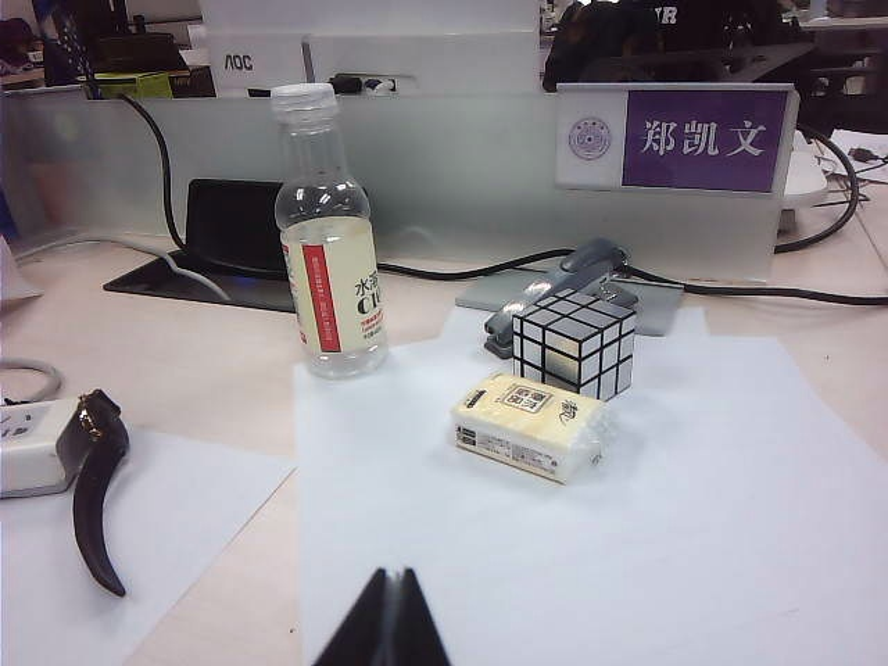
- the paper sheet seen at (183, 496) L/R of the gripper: Left.
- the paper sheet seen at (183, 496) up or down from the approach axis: Down.
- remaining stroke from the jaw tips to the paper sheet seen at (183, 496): 19.8 cm.
